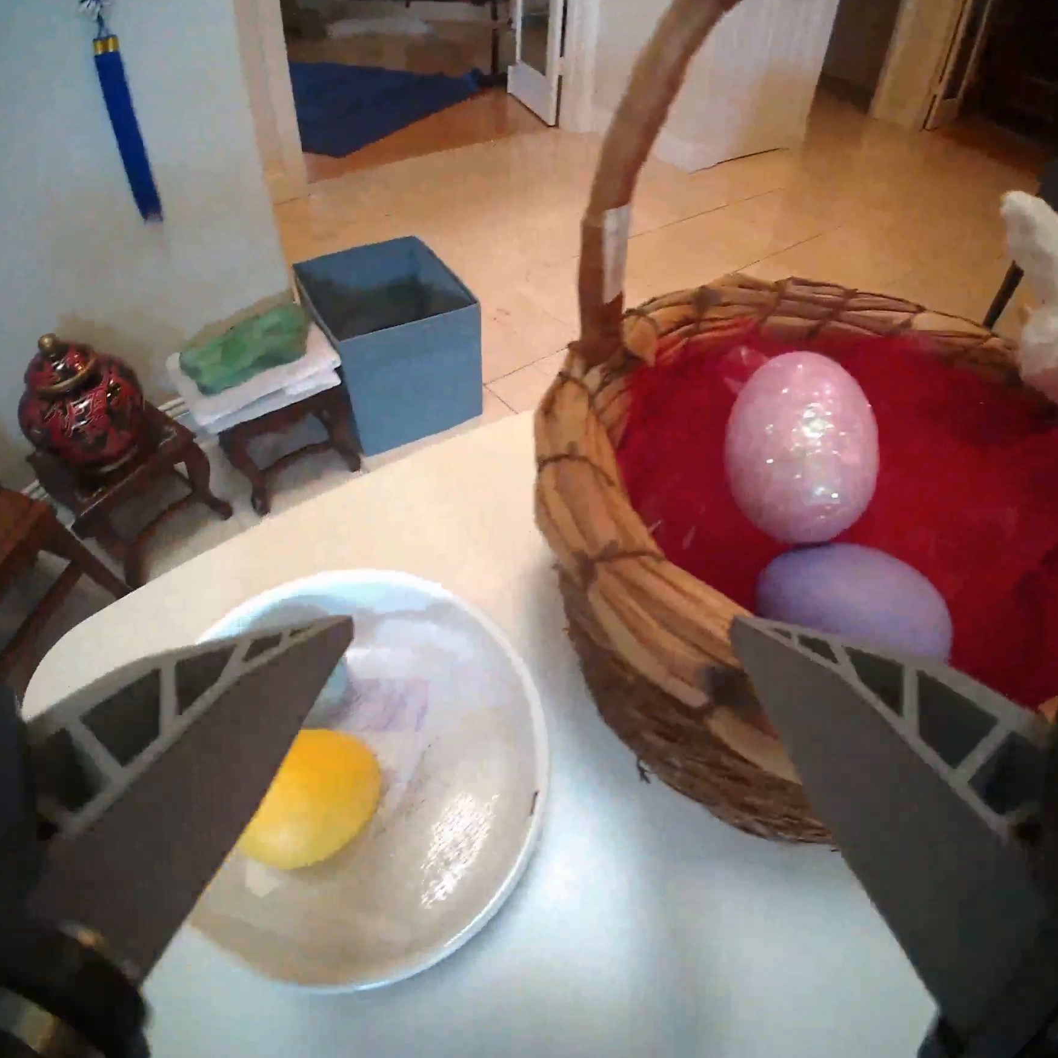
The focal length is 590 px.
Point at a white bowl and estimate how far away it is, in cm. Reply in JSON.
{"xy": [462, 852], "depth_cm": 17.1}
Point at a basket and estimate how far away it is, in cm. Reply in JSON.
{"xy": [645, 617], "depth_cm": 14.1}
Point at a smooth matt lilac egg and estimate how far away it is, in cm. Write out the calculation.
Pixel: (856, 599)
Opposite edges: (762, 570), (950, 619)
Apparent size = √((950 − 762)² + (619 − 570)²) = 194 px
Actual size ≈ 4.8 cm
Depth = focal length × actual size ÷ apparent size = 590 × 4.8 ÷ 194 = 14.6 cm
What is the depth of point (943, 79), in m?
3.581
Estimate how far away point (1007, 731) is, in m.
0.062
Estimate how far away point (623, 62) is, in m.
2.789
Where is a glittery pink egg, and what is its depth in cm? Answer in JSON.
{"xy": [801, 432], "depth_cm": 15.1}
